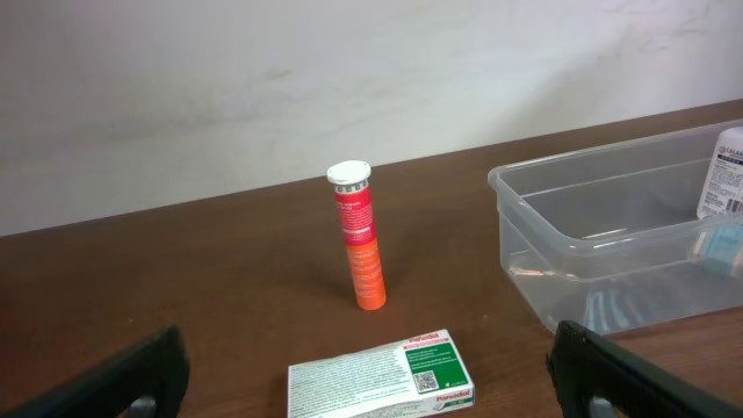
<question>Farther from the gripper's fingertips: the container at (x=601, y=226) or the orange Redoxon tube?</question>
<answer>The container.</answer>
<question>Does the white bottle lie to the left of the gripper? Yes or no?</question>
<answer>No.</answer>
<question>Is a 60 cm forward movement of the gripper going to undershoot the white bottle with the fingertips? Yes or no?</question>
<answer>No.</answer>
